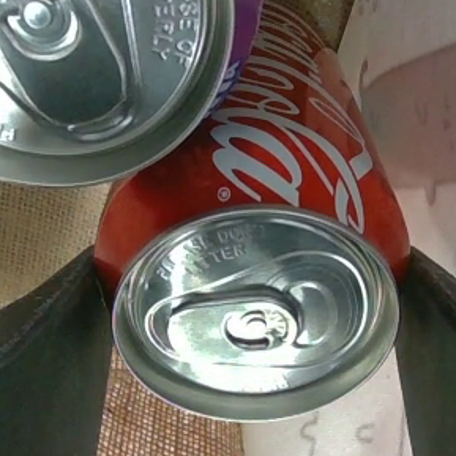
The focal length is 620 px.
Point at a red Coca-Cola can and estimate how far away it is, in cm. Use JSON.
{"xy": [251, 251], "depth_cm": 10.8}
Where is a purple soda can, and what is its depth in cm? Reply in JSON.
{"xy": [40, 2], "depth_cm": 8.2}
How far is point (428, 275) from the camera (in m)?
0.121
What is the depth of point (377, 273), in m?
0.112
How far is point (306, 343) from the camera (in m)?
0.117
